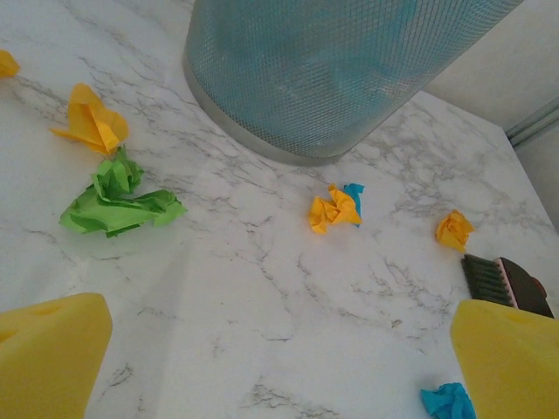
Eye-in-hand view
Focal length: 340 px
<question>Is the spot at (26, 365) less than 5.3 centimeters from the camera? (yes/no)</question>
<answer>No</answer>
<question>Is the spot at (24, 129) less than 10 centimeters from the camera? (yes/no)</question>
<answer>No</answer>
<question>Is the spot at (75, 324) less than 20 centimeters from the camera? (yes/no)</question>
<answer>Yes</answer>
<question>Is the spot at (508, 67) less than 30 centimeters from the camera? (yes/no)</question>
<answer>No</answer>
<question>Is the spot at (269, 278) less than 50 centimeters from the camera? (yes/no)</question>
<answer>Yes</answer>
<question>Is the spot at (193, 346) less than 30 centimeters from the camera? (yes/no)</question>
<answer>Yes</answer>
